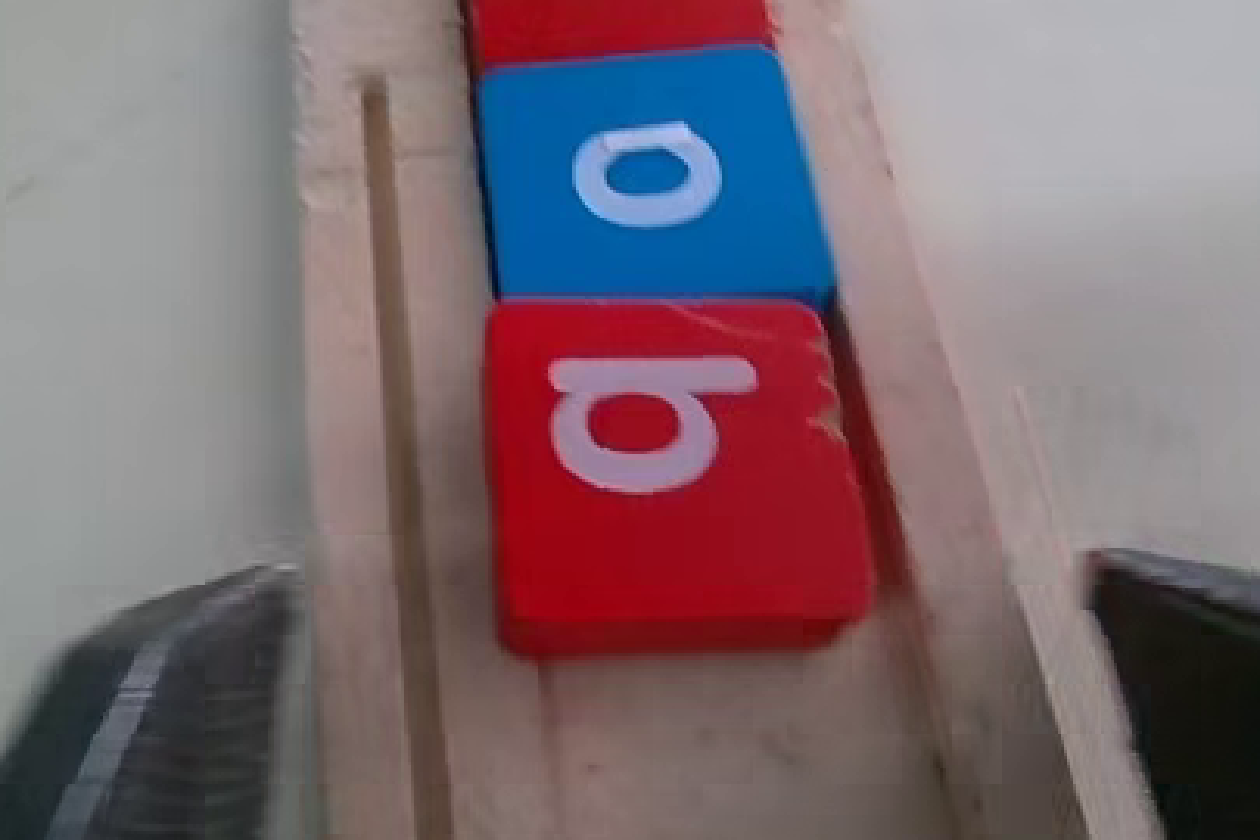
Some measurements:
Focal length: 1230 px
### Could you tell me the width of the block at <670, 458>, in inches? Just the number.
1.1

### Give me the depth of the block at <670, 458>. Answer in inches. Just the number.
3.9

